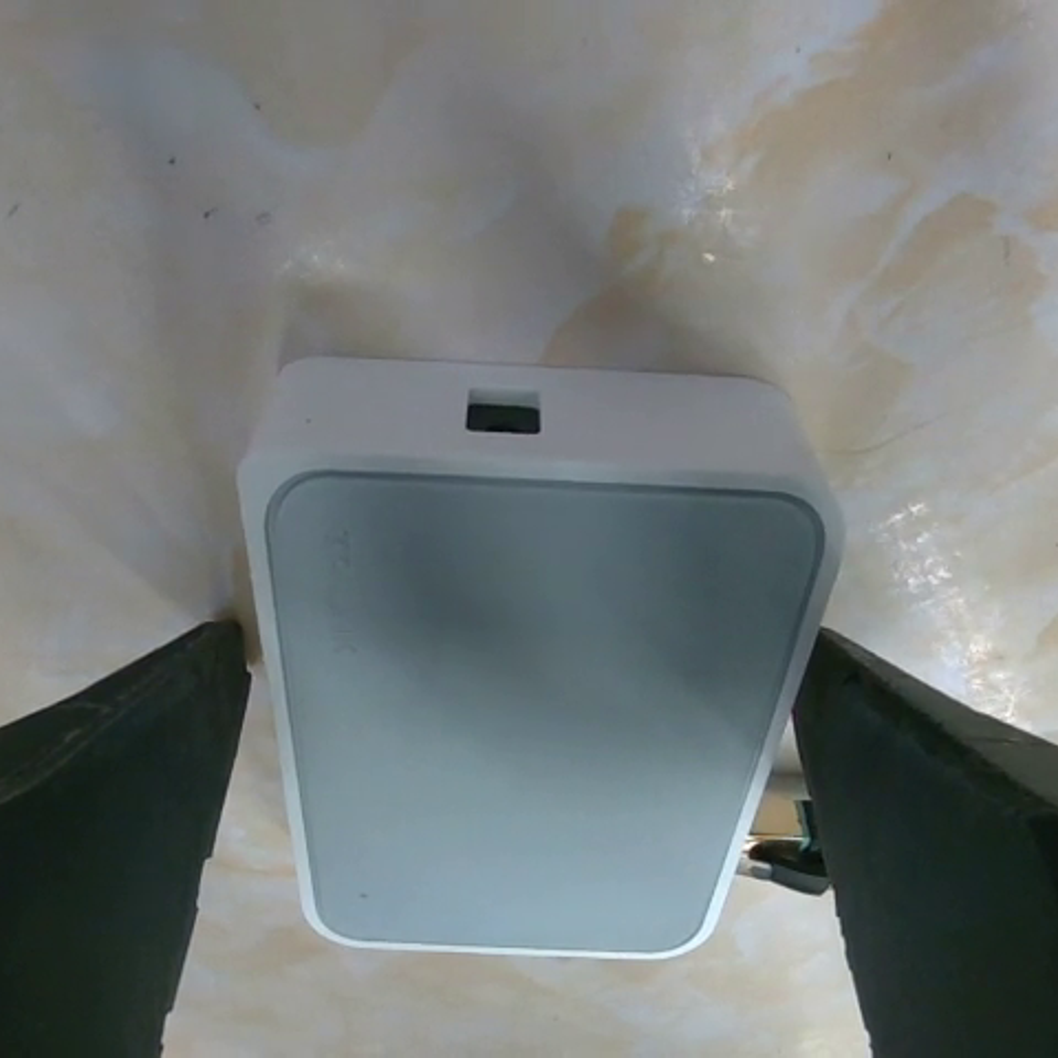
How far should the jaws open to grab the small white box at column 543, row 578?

6.7 centimetres

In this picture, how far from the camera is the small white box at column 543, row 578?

11.1 centimetres

